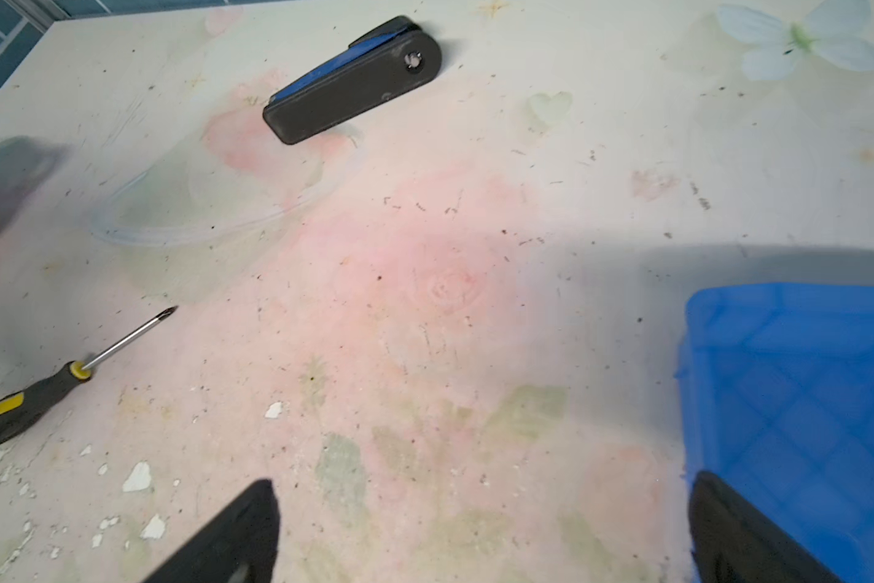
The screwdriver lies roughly 15.3 inches from the fingertips.
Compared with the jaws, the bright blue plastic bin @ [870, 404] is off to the right.
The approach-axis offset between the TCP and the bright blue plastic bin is 3.6 inches.
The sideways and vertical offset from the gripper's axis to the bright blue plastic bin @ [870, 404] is 7.8 inches right and 2.7 inches down.
